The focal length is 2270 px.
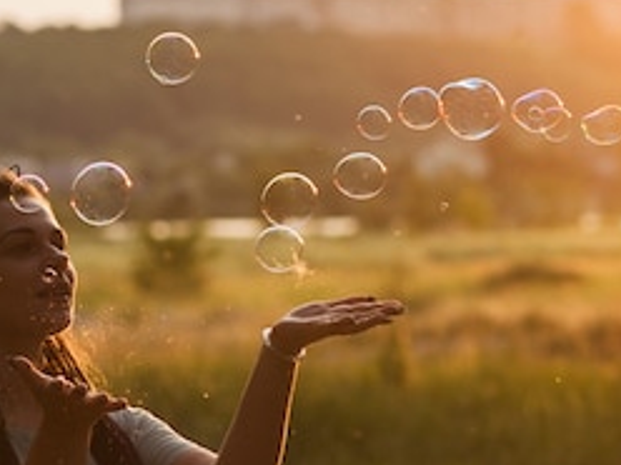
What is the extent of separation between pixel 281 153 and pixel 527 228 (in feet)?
62.9

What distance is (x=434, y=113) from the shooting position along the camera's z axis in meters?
6.23

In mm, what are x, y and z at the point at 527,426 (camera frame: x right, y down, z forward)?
(2068, 1852, 21580)

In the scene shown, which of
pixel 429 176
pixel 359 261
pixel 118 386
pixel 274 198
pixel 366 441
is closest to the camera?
pixel 274 198

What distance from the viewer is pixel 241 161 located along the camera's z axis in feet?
251

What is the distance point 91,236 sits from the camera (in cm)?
7535

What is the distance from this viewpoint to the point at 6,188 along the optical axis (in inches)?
144

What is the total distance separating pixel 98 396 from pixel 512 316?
100 feet

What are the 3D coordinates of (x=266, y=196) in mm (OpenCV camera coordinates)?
(-115, -95, 5995)

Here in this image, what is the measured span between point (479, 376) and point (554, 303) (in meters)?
13.0

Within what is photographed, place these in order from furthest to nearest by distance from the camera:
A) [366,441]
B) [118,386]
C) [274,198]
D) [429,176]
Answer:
[429,176], [366,441], [118,386], [274,198]

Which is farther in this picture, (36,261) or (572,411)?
(572,411)

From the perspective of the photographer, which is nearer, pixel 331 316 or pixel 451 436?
pixel 331 316

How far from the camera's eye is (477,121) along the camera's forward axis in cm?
607

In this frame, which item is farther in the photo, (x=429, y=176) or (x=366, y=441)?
(x=429, y=176)

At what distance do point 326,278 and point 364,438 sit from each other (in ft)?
66.2

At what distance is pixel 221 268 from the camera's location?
50648 mm

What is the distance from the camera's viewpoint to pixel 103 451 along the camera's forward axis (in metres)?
3.59

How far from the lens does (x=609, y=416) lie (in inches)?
838

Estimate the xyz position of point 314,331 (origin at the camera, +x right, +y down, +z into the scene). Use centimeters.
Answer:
(1, 16, 368)

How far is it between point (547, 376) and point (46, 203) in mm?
20634

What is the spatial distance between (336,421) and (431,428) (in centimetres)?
94

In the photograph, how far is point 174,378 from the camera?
80.5 ft
